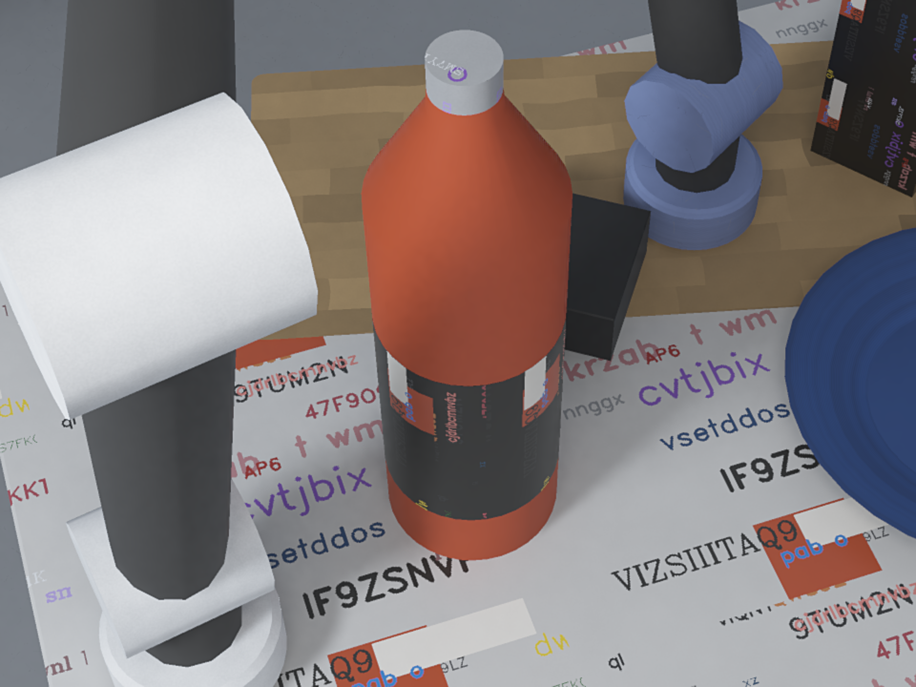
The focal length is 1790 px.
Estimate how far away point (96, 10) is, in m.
0.519
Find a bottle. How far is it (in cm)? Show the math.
Location: (468, 307)
Opposite edges: (370, 295), (566, 295)
Size in pixels = 566 - 370 = 196 px
Real size ≈ 8.4 cm
Distance from the camera = focal length × real size / size in pixels = 1790 × 8.4 / 196 = 76.7 cm
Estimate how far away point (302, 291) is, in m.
0.473
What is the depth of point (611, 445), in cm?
94.8
